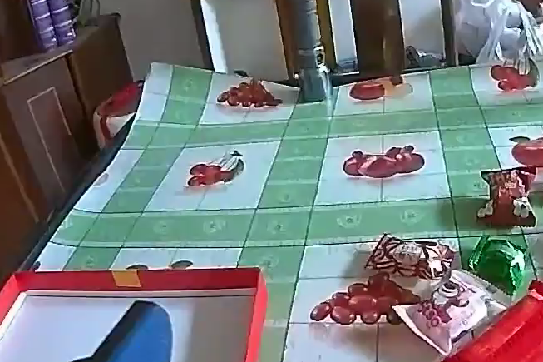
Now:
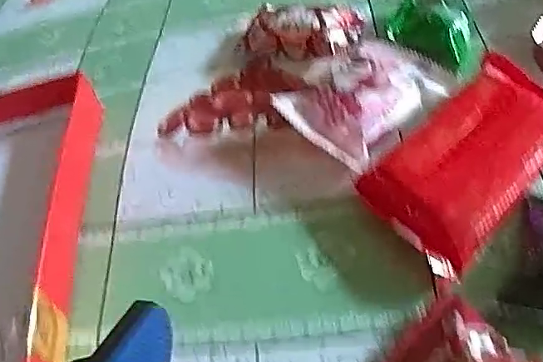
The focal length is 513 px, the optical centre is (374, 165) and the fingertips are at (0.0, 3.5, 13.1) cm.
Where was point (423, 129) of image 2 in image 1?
[487, 331]
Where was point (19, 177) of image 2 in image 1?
[204, 330]
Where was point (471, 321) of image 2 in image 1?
out of view
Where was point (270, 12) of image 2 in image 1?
[390, 240]
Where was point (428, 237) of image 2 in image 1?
out of view
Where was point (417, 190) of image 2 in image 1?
out of view
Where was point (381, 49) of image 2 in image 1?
[464, 277]
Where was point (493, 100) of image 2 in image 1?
[533, 314]
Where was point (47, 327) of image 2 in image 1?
out of view
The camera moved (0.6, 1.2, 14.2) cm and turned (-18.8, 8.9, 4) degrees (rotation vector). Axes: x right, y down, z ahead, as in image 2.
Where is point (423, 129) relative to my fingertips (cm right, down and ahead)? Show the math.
In image 1: (487, 331)
Lens distortion: too large to triangulate
Depth by eye ≈ 21.3 cm
Right of the camera = (x - centre x) × depth / focal length = (423 - 374) × 21.3 / 513 = 2.0 cm
Down from the camera = (y - centre y) × depth / focal length = (129 - 165) × 21.3 / 513 = -1.5 cm
From the fingertips = (right, down, depth) - fingertips = (2.0, -1.5, 21.3) - (0.0, 3.5, 13.1) = (2.0, -5.0, 8.2) cm
If I closed now, would that point be between the fingertips? no
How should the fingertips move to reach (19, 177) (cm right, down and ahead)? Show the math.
In image 1: (204, 330)
Lens distortion: too large to triangulate
Depth by eye ≈ 23.5 cm
Right of the camera ≈ -19.7 cm
Down from the camera ≈ 0.7 cm
From the fingertips = (right, down, depth) - fingertips = (-19.7, 0.7, 23.5) - (0.0, 3.5, 13.1) = (-19.7, -2.8, 10.4) cm
If I closed now, would that point be between the fingertips? no
